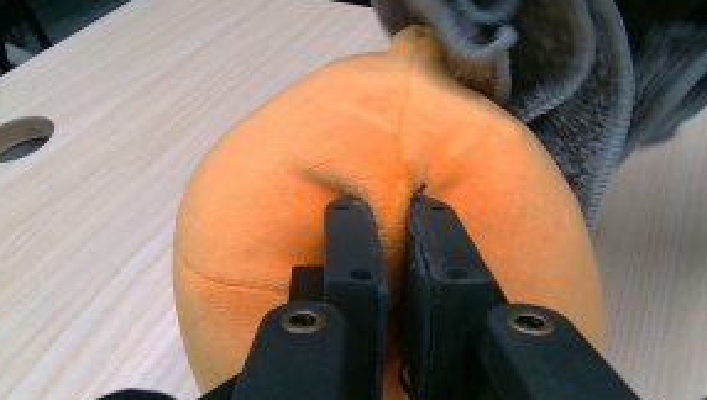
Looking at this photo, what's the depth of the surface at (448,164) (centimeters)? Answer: Around 12.0 centimeters.
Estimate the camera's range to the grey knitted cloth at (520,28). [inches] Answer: Roughly 5.8 inches.
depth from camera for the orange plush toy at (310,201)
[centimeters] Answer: It's 11.7 centimeters away.
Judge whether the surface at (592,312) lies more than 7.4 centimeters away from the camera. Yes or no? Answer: yes
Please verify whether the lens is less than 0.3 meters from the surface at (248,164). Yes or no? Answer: yes
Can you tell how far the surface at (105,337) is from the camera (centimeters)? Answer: Depth: 23.3 centimeters.
